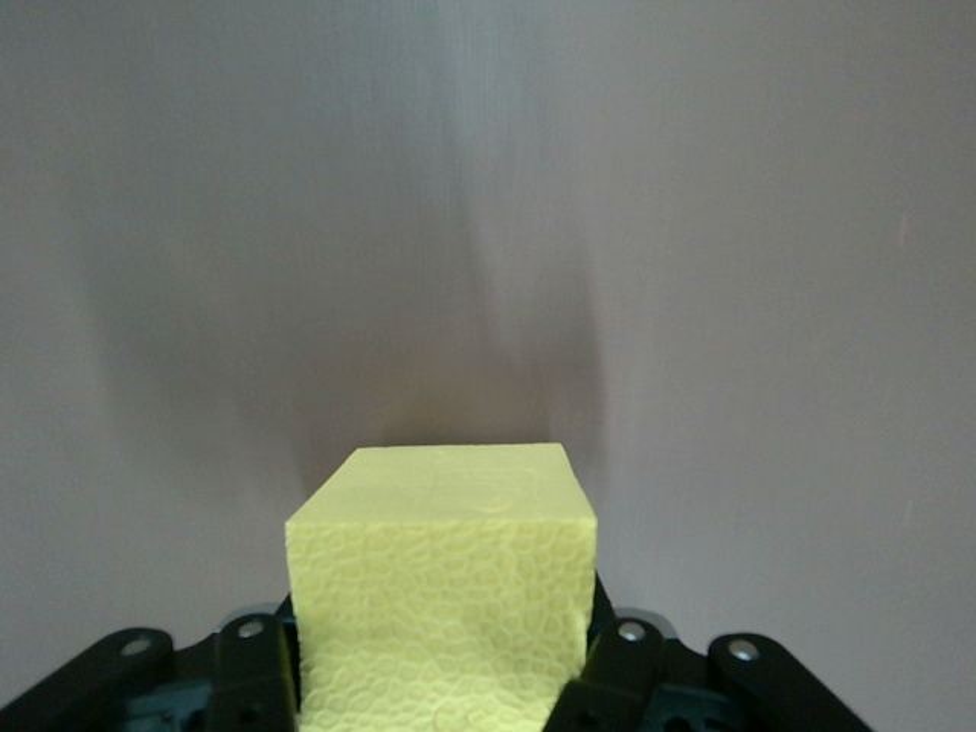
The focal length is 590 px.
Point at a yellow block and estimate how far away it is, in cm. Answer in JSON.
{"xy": [443, 563], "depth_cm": 11.2}
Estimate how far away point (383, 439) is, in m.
0.179
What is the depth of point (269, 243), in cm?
17.0
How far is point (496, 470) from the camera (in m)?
0.146
